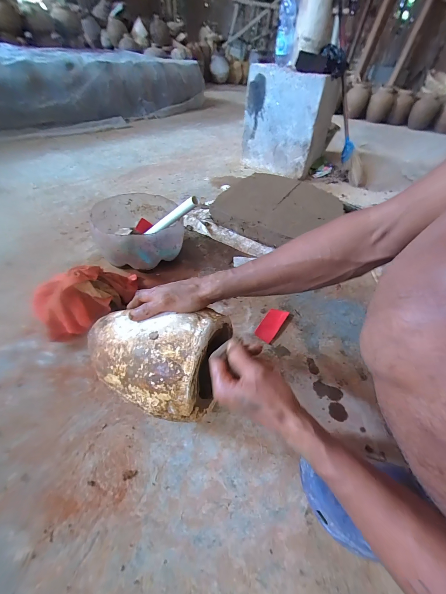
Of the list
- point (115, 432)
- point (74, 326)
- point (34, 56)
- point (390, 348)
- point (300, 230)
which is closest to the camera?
point (390, 348)

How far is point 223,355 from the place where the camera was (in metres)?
0.31

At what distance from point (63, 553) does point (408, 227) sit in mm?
574

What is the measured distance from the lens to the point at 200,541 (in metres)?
0.33

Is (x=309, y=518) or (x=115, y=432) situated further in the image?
(x=115, y=432)

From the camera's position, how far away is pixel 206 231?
84.0cm

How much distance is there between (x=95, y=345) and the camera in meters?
0.40

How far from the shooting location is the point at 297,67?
3.159 feet

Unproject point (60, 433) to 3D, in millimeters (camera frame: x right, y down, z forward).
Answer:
(-267, 224, 406)

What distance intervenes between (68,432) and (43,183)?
997 mm

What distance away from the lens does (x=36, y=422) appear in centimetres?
41.4

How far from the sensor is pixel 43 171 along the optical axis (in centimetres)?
107.8

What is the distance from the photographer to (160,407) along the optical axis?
32.4 centimetres

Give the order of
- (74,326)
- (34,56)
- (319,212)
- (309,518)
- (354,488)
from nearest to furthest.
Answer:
(354,488) → (309,518) → (74,326) → (319,212) → (34,56)

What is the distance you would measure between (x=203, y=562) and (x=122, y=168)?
4.431 ft

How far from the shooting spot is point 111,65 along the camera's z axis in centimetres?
162.1

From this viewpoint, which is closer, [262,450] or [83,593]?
[83,593]

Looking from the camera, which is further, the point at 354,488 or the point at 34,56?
the point at 34,56

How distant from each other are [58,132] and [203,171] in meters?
0.97

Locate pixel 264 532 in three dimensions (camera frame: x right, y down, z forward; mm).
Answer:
(56, 322, 338)

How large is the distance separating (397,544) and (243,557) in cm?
20.8

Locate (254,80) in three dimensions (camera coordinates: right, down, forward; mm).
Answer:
(139, -947, 1081)

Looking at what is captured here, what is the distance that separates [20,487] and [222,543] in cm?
29.6
